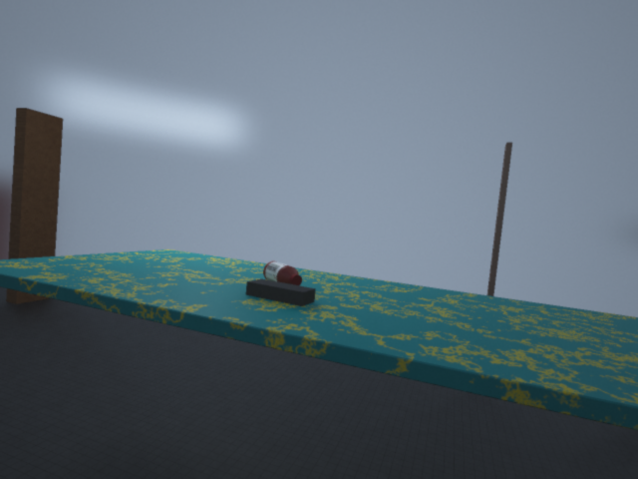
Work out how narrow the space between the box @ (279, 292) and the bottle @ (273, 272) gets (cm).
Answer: 5
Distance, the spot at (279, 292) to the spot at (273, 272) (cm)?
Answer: 18
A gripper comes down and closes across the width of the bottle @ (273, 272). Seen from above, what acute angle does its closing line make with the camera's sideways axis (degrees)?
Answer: 33
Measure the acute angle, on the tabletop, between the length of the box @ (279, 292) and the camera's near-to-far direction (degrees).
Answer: 65
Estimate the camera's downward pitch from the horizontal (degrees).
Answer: 3
